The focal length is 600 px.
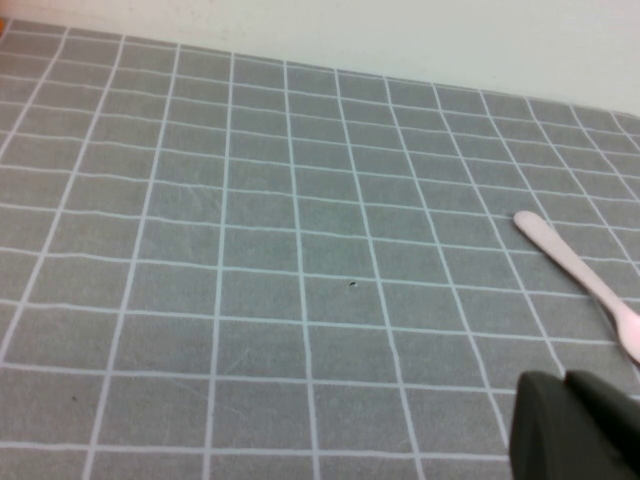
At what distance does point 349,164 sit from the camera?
0.458 meters

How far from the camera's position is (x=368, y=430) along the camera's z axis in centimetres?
29.5

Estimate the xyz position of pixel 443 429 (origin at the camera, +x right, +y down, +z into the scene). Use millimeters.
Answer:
(62, 88, 304)

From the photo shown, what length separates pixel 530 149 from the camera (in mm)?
528

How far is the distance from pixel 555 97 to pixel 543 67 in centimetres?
3.8

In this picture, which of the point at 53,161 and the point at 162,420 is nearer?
the point at 162,420

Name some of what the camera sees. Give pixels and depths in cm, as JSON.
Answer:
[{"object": "pale utensil handle", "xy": [581, 279], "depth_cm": 40.4}]

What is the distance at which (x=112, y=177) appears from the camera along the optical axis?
0.393 metres

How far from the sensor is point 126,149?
0.416 metres

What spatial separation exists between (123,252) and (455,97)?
1.179ft

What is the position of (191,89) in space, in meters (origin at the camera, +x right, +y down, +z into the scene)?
(-0.102, -0.131, 0.489)

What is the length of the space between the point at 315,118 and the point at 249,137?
67mm

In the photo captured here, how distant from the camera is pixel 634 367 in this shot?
0.362 m

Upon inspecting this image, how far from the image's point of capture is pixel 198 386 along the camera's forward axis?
0.965 ft

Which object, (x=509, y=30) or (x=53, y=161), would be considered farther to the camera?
(x=509, y=30)

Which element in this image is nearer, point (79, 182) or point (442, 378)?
point (442, 378)

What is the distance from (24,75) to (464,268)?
350 millimetres

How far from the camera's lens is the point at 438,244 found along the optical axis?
1.341 feet
